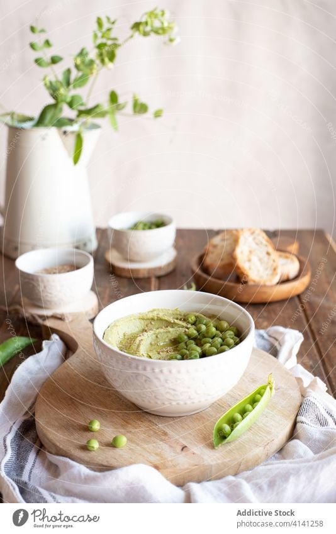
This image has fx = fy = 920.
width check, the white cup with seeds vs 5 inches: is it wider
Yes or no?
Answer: No
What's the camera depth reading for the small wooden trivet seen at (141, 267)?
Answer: 48.3 inches
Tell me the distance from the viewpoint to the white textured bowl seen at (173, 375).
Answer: 31.9 inches
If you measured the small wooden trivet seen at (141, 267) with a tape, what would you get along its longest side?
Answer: 3.5 inches
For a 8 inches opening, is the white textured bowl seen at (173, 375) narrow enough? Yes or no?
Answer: Yes
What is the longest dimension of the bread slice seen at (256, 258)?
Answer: 3.0 inches
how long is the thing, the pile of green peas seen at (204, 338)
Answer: 2.8 inches
